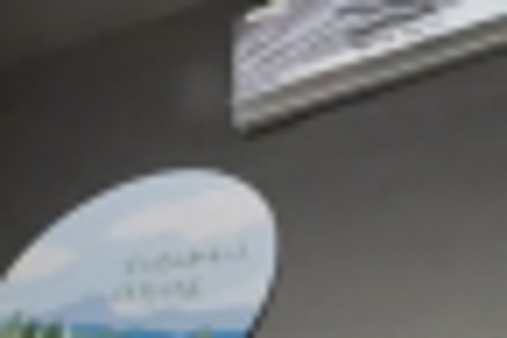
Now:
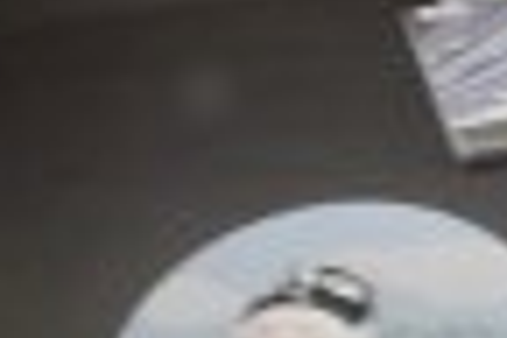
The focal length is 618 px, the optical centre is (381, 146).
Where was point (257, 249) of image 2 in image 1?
[87, 219]
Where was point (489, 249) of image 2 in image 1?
[239, 193]
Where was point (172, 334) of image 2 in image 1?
[24, 285]
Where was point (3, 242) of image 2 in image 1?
out of view
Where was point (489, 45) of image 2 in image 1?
[292, 34]
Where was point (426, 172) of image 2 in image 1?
[217, 144]
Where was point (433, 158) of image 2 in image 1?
[226, 132]
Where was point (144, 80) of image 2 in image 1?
[41, 110]
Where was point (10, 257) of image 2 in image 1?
out of view
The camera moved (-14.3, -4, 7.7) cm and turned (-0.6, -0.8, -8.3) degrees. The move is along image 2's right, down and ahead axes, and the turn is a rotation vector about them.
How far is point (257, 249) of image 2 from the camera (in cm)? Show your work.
In image 1: (87, 219)
Lens distortion: too large to triangulate
Depth ≈ 33.8 cm
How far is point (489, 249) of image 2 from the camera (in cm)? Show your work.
In image 1: (239, 193)
Lens distortion: small
With the camera's turn undone = (239, 193) rotated by (0.6, 0.8, 8.3) degrees = (243, 166)
Shift in x = 243 − 489 = -246 px
Pixels from centre = 243 − 381 = -138 px
Depth = (focal length × move right − pixels from centre × move ahead) ÷ shift = (618 × (-14.3) − (-138) × 7.7) ÷ (-246) = (-8837.4 − (-1062.6)) ÷ (-246) = -7774.8 ÷ (-246) = 31.6 cm
